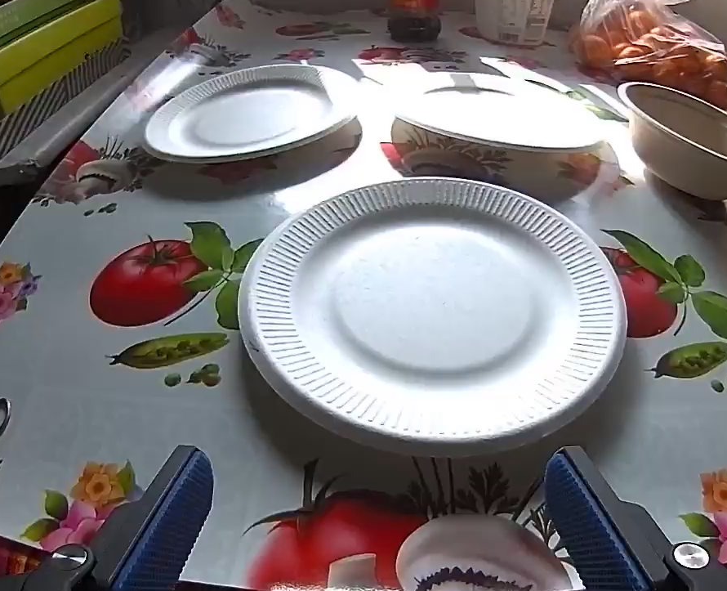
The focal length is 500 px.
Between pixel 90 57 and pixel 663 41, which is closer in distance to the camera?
pixel 663 41

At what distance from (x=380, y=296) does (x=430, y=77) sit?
10.91 inches

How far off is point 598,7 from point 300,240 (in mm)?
484

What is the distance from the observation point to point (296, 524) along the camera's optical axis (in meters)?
0.16

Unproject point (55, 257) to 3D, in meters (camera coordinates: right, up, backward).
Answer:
(-0.194, 0.026, -0.273)

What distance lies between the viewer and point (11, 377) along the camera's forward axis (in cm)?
20.5

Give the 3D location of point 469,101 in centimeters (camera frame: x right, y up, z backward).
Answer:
(8.8, 16.4, -39.5)

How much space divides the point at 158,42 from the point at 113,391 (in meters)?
0.66

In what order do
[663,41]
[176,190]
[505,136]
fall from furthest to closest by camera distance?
[663,41], [505,136], [176,190]

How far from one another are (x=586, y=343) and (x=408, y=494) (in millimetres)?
98

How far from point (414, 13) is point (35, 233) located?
475 millimetres

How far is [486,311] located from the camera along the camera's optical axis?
0.737 ft

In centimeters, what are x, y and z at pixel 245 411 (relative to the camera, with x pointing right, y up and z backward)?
(-4.7, -4.6, -19.3)

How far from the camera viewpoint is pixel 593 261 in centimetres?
23.0

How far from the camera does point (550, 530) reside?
0.491 feet

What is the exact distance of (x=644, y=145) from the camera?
29.6 cm

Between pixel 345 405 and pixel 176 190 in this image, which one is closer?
pixel 345 405

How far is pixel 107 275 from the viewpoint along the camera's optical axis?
25.6cm

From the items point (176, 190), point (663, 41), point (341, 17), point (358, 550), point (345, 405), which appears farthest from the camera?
point (341, 17)

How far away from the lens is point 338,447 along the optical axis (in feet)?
0.59

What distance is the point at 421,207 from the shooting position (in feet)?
0.92

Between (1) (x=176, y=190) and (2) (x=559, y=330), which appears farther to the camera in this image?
(1) (x=176, y=190)

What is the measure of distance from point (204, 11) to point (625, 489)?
0.86 metres
